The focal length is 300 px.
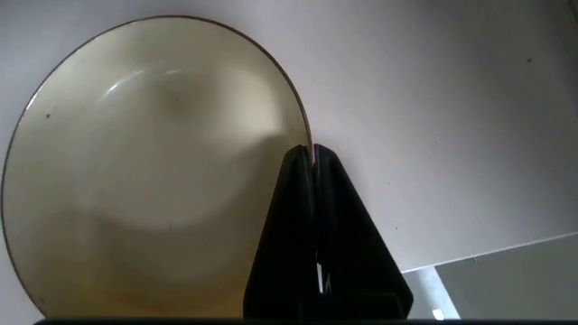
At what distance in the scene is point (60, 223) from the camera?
14.7 centimetres

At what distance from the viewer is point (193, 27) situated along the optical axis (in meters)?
0.144

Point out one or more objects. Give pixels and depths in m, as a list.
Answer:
- plate [136, 162]: 0.165 m

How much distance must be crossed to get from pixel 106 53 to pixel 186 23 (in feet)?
0.161

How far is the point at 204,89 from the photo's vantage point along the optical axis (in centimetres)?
16.2

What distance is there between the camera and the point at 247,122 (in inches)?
6.25

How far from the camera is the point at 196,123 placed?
16.5 centimetres

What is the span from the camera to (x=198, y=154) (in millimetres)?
165

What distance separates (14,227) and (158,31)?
11.5 centimetres

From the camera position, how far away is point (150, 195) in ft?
0.534

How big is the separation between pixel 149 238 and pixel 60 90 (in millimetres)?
92

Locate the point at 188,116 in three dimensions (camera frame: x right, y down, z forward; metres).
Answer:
(-0.056, -0.027, 0.165)

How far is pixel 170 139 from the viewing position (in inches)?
6.54

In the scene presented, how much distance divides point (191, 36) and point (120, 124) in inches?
2.56

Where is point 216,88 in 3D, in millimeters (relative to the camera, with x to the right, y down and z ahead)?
(-39, -42, 161)
